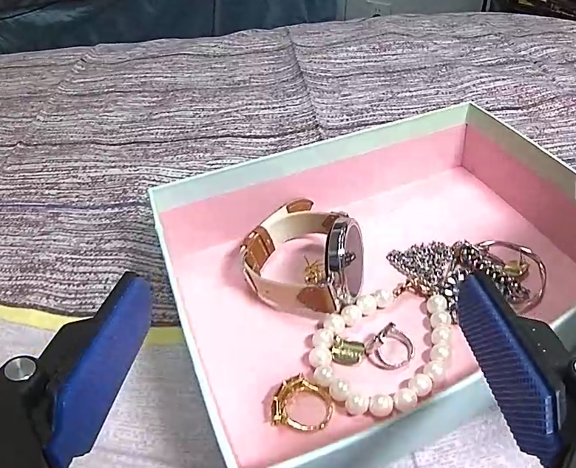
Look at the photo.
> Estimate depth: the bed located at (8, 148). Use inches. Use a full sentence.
The camera sees the bed located at (8, 148) at a depth of 12.4 in.
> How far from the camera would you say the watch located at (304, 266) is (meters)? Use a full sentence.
From the lens, the watch located at (304, 266) is about 0.233 m away.
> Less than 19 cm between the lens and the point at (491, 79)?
No
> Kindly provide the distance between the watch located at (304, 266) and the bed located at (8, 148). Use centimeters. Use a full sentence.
The actual distance between the watch located at (304, 266) and the bed located at (8, 148) is close to 26.1 cm.
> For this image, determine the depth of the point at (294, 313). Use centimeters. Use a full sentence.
The point at (294, 313) lies at roughly 21.4 cm from the camera.
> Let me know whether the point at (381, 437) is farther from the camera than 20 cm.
No
